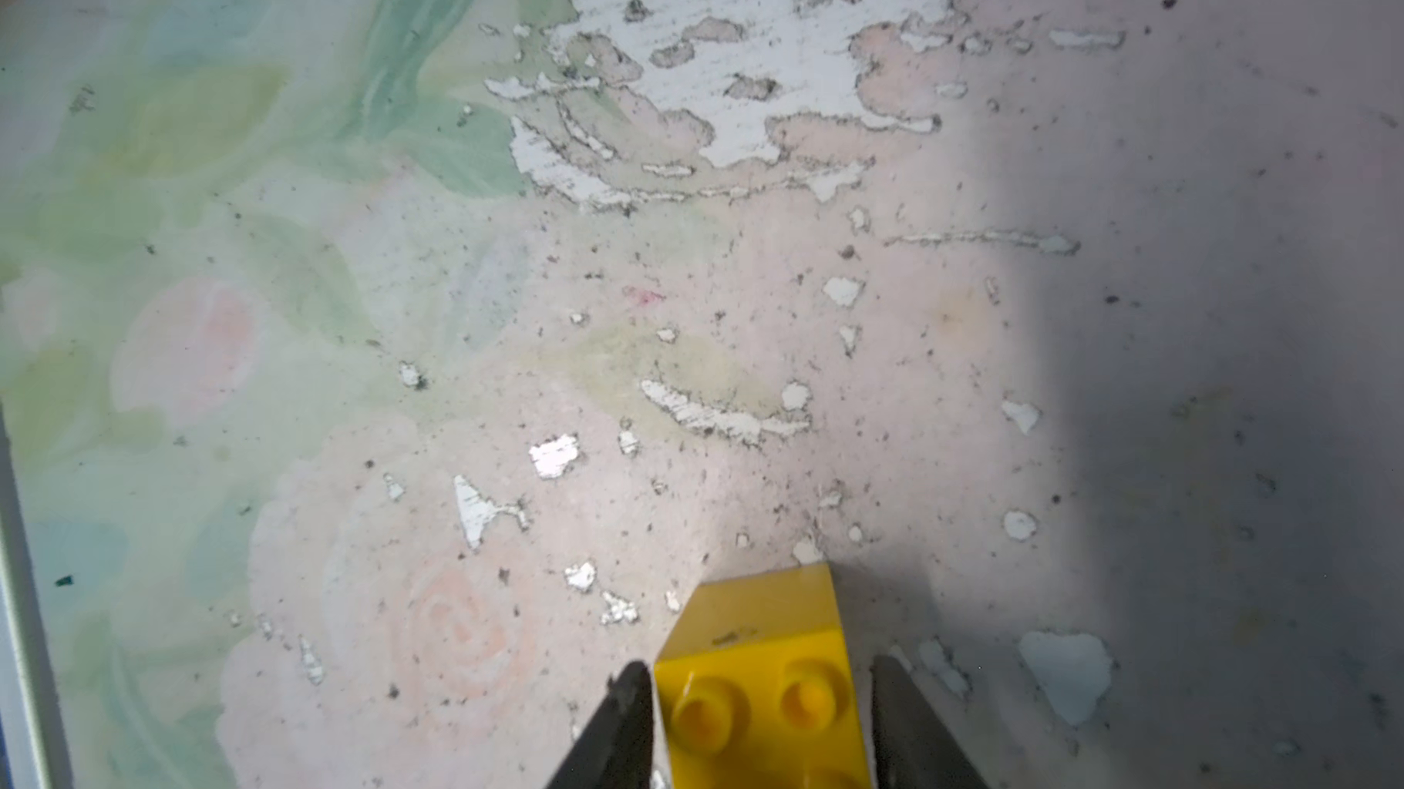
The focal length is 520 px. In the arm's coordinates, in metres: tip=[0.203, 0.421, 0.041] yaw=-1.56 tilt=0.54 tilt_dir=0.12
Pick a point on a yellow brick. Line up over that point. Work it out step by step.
Yellow brick: at (762, 699)
Spot straight below the gripper: (751, 683)
Gap right in the image ≈ 0.003 m
Gap up in the image ≈ 0.004 m
Image right, in the arm's axes = (cos(yaw), sin(yaw)) = (cos(-1.56), sin(-1.56)) = (0.011, -1.000)
Image up, in the arm's axes = (-sin(yaw), cos(yaw)) = (1.000, 0.011)
Move = gap right × image right + gap up × image up = 0.003 × (0.011, -1.000) + 0.004 × (1.000, 0.011) = (0.004, -0.003) m
Target = tip + move = (0.203, 0.421) + (0.004, -0.003) = (0.207, 0.418) m
Distance to move = √(0.004² + (-0.003)²) = 0.005 m
Lined up already (within 0.02 m)? 0.005 < 0.02, so yes
